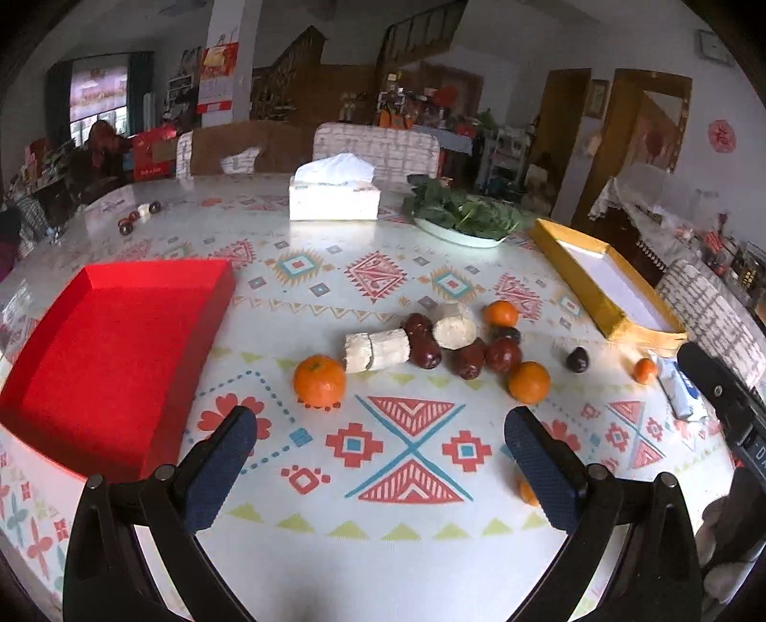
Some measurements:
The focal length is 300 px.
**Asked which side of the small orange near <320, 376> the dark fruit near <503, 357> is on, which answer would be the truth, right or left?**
Right

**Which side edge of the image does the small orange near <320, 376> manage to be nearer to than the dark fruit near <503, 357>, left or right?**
Left

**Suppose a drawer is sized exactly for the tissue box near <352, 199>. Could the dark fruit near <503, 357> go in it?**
Yes

